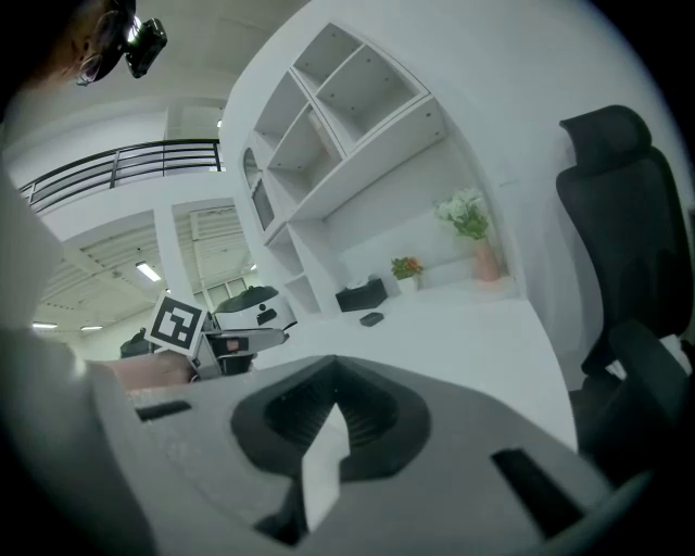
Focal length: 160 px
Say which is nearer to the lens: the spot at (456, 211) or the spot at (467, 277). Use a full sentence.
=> Comparing how far the spot at (456, 211) and the spot at (467, 277) are from the camera, the nearer is the spot at (456, 211).
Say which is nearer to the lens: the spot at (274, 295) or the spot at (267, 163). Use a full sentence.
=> Comparing how far the spot at (274, 295) and the spot at (267, 163) are from the camera, the nearer is the spot at (267, 163).
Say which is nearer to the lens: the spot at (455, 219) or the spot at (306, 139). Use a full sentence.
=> Comparing how far the spot at (455, 219) and the spot at (306, 139) are from the camera, the nearer is the spot at (455, 219).
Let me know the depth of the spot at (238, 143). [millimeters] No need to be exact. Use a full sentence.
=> Seen from the camera, the spot at (238, 143) lies at a depth of 1298 millimetres.
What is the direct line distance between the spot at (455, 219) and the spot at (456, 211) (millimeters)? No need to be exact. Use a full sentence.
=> distance from the spot at (455, 219) to the spot at (456, 211) is roughly 53 millimetres
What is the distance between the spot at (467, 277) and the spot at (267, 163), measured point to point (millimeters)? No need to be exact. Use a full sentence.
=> The straight-line distance between the spot at (467, 277) and the spot at (267, 163) is 1011 millimetres.
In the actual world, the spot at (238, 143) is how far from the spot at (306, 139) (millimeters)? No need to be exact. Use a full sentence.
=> The real-world distance between the spot at (238, 143) and the spot at (306, 139) is approximately 1397 millimetres.
